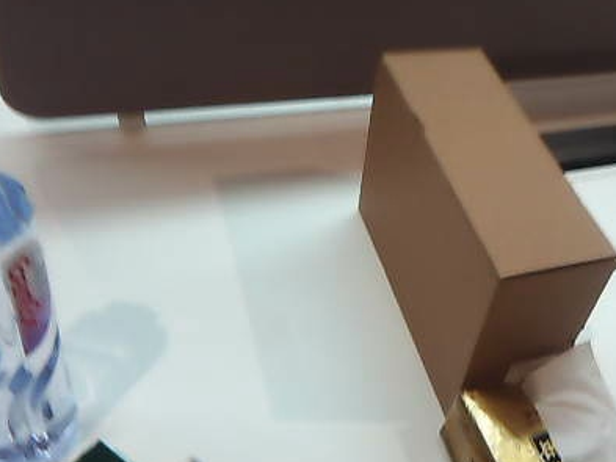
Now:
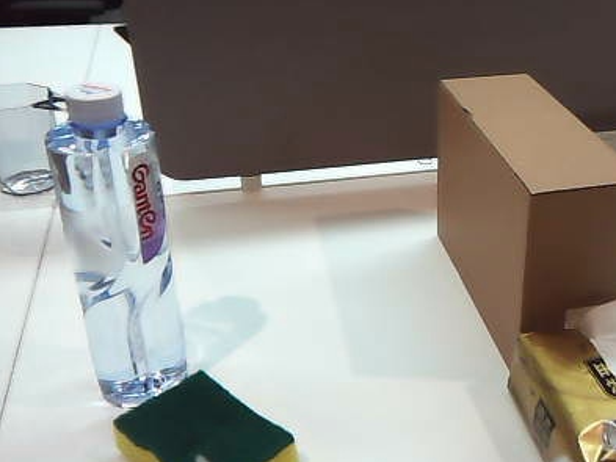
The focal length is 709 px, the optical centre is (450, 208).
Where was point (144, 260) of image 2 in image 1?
[26, 351]
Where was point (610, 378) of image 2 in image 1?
[556, 461]
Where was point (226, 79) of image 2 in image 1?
[100, 11]
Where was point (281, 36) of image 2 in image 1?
out of view
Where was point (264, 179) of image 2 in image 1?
[147, 117]
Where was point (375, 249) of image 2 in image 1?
[288, 230]
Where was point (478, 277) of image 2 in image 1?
[411, 296]
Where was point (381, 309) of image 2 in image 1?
[300, 320]
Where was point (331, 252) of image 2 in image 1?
[237, 234]
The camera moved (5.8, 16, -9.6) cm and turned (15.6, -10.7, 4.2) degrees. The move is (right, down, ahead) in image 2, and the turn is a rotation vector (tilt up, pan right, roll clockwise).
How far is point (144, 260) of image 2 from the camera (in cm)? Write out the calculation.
In image 1: (26, 351)
Lens distortion: small
Without the rotation = (26, 351) rotated by (-15.6, 10.7, -4.2) degrees = (177, 573)
Parallax in y = 573 - 260 = 313 px
Pixels from centre = 573 - 208 = 365 px
Depth = (focal length × move down - pixels from centre × move ahead) / parallax = (709 × 16 - 365 × (-9.6)) / 313 = (11344 - (-3504)) / 313 = 14848 / 313 = 47.4 cm
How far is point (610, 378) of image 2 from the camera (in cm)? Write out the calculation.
In image 1: (556, 461)
Lens distortion: small
Without the rotation = (556, 461) rotated by (-15.6, 10.7, -4.2) degrees = (757, 715)
Parallax in y = 715 - 378 = 337 px
Pixels from centre = 715 - 208 = 507 px
Depth = (focal length × move down - pixels from centre × move ahead) / parallax = (709 × 16 - 507 × (-9.6)) / 337 = (11344 - (-4867.2)) / 337 = 16211.2 / 337 = 48.1 cm
